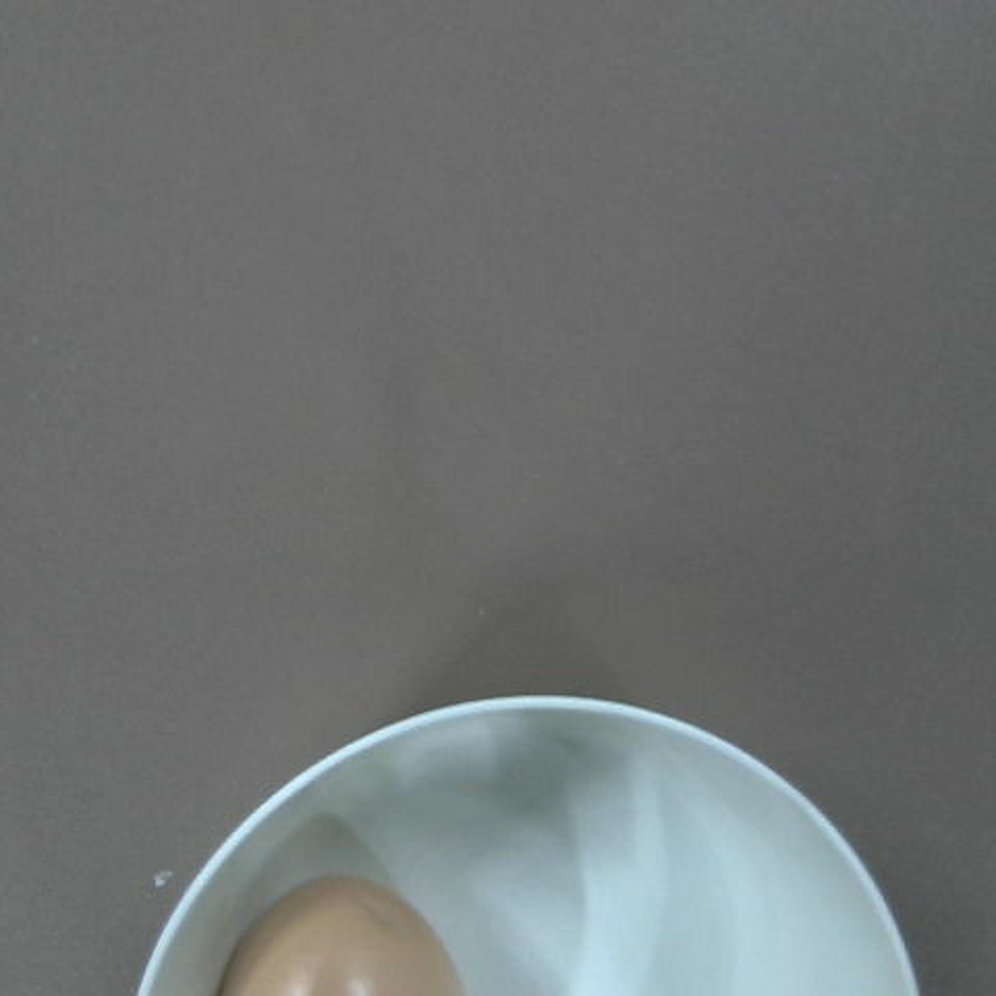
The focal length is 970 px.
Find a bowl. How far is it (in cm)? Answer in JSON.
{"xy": [590, 849], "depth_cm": 18.7}
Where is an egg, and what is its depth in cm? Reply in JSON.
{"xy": [341, 934], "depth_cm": 16.8}
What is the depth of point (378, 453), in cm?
18.9
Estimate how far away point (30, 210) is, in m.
0.184
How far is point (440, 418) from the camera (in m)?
0.190
